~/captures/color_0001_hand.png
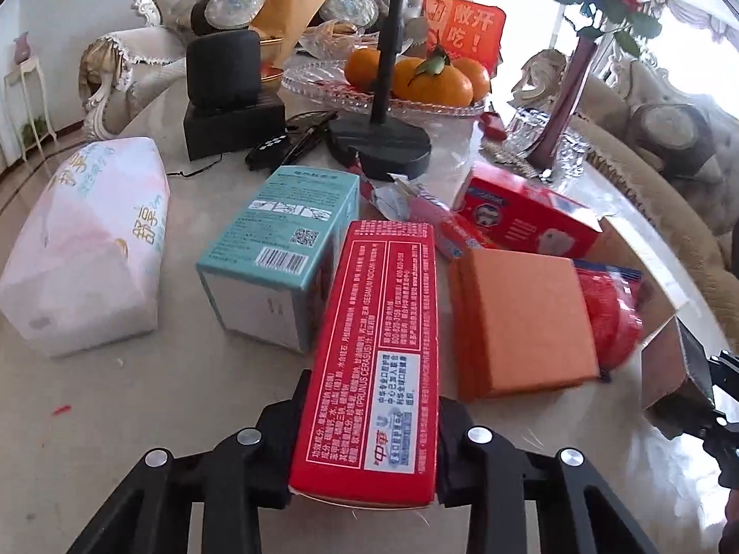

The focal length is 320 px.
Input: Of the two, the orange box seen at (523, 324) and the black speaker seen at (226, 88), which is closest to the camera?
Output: orange box
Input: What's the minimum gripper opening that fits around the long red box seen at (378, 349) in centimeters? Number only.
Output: 3.3
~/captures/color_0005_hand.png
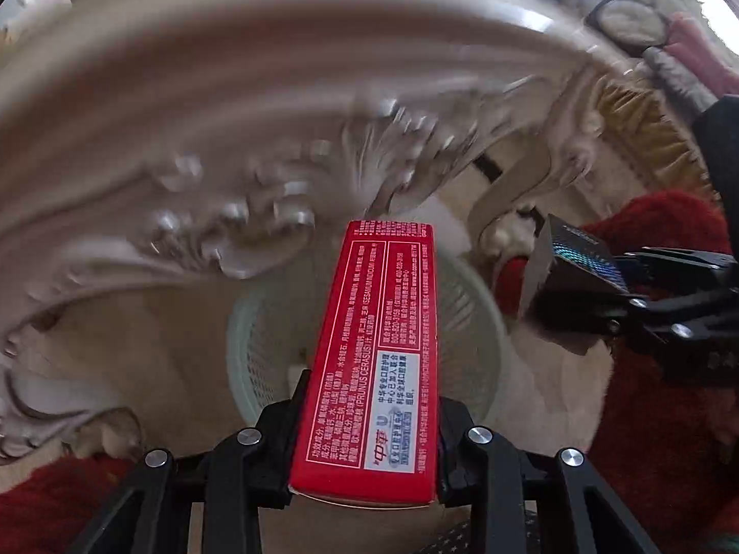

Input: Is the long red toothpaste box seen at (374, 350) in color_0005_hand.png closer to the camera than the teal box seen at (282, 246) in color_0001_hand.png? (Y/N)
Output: Y
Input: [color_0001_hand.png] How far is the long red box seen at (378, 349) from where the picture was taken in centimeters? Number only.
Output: 8.5
